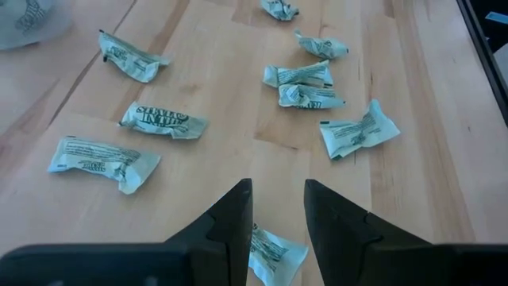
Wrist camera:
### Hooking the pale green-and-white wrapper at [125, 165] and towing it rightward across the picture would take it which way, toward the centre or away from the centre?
Toward the centre

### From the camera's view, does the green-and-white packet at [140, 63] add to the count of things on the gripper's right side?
No

